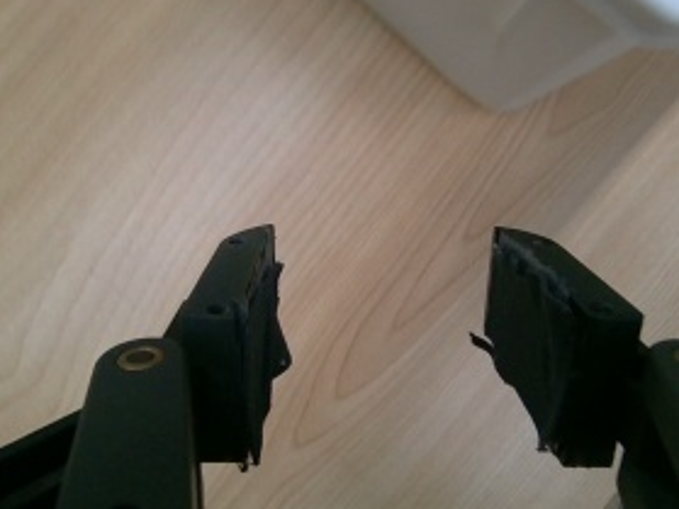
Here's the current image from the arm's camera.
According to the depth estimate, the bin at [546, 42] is 0.157 metres from the camera.
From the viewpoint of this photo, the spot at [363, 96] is 0.228 metres away.
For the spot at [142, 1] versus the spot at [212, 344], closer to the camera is the spot at [212, 344].
